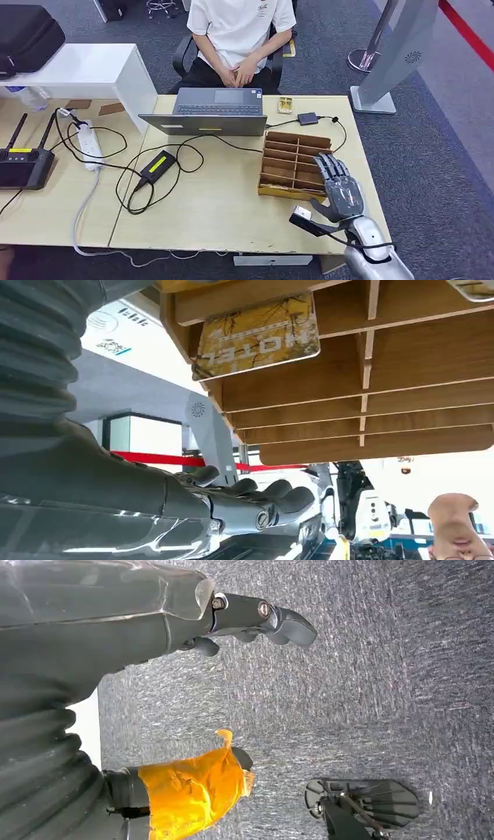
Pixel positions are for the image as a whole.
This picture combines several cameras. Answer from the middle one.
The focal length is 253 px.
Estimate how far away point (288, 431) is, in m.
0.219
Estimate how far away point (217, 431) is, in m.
1.454
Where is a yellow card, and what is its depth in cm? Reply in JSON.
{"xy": [257, 335], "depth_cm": 10.8}
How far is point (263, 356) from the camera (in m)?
0.100
